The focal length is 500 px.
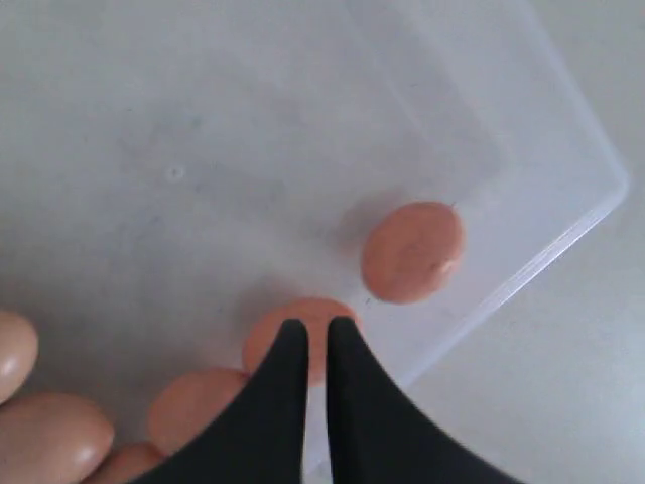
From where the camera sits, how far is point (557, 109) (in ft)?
0.930

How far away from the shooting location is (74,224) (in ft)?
0.754

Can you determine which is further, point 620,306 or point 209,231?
point 620,306

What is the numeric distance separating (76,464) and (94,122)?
146mm

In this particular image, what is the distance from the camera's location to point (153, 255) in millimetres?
241

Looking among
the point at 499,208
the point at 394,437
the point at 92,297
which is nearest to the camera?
the point at 394,437

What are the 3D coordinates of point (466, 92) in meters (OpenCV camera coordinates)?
(0.078, -0.069, 0.268)

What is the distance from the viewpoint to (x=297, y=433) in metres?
0.073

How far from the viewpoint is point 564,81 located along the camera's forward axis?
11.11 inches

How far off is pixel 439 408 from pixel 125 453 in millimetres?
173

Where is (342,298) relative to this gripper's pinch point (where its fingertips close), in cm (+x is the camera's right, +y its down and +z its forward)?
(1.2, 1.0, 14.9)

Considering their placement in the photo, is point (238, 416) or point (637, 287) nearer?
point (238, 416)

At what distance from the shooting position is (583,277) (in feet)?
1.000

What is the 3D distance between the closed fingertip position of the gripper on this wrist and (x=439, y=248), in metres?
0.126

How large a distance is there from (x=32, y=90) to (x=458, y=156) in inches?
8.21

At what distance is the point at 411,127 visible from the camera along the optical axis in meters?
0.264

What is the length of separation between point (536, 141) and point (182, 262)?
0.205 meters

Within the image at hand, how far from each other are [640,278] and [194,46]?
297mm

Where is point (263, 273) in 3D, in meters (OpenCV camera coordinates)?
(-0.029, 0.027, 0.256)

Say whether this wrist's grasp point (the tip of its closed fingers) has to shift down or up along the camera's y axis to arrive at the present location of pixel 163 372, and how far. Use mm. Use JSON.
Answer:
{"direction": "down", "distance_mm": 44}

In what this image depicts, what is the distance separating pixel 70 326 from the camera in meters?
0.236

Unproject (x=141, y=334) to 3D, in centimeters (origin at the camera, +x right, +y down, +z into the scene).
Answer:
(-8.8, 5.6, 24.5)

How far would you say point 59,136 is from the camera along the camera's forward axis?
0.223m

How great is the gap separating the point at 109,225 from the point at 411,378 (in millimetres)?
183

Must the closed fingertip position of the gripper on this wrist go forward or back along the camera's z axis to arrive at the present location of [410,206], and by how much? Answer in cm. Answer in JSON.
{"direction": "forward", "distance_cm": 12.2}

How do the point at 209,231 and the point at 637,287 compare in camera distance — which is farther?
the point at 637,287

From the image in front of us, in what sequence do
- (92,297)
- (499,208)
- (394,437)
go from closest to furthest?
(394,437), (92,297), (499,208)
